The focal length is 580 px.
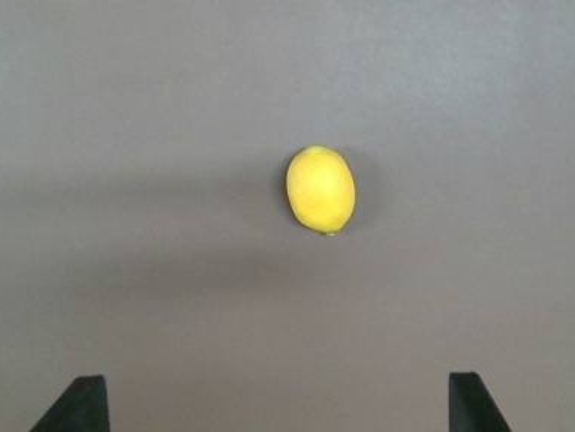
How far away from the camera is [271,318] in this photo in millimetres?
625

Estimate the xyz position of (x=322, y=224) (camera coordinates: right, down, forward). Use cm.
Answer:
(3.4, 0.7, 56.1)

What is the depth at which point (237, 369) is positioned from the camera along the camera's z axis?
637mm

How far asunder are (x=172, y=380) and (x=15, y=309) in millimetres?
182

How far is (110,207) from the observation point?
611mm

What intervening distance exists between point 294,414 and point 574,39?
48.7cm

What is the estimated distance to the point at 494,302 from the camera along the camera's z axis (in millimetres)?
606

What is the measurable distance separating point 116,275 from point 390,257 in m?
0.288

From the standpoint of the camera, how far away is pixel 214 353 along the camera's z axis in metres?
0.633

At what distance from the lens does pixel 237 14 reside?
56.4cm

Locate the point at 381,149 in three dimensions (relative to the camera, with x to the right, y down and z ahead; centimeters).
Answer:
(9.5, -6.8, 58.2)

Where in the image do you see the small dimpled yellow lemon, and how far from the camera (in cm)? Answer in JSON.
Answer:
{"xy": [321, 188], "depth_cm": 54.7}

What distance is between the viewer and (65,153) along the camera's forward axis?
603 millimetres

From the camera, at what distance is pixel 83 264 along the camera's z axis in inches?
24.61

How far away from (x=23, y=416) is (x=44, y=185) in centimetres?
25.6
